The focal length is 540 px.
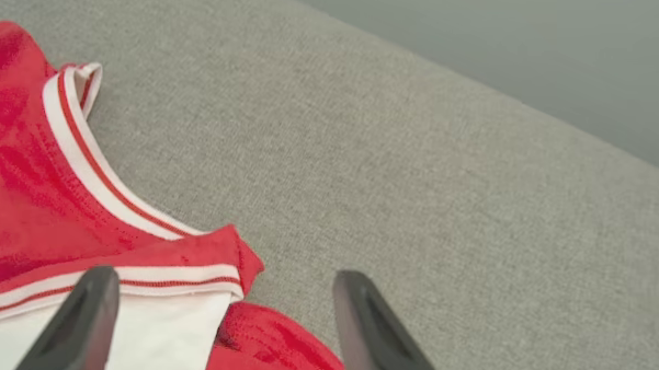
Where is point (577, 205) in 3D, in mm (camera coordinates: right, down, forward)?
(141, 13, 351)

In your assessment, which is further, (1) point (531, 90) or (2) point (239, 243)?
(1) point (531, 90)

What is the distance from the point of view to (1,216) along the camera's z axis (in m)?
0.200

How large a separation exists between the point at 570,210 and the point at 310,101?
0.531 feet

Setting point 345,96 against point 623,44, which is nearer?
point 345,96

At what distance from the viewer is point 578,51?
1.821 feet

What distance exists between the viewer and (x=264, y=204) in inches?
10.82

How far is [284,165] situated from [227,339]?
4.42 inches

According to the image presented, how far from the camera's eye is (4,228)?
0.197 meters

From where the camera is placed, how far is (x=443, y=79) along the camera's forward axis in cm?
38.7

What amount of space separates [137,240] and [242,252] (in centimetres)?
5.0

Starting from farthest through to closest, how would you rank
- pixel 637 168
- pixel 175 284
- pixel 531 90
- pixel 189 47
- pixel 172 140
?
pixel 531 90, pixel 637 168, pixel 189 47, pixel 172 140, pixel 175 284

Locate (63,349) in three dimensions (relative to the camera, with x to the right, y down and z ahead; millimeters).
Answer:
(-42, 27, 78)

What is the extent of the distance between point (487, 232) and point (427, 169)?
0.047 meters

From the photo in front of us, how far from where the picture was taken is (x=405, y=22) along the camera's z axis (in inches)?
23.45

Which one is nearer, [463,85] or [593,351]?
[593,351]

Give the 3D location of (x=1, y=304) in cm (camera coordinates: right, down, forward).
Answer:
(-11.6, 4.3, 17.1)

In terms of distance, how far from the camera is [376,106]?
344mm

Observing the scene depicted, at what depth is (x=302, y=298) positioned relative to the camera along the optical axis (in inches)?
9.98

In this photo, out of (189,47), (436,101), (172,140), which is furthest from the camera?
(436,101)

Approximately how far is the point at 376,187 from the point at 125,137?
0.137m

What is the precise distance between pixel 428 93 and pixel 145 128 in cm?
18.4

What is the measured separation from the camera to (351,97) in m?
0.342
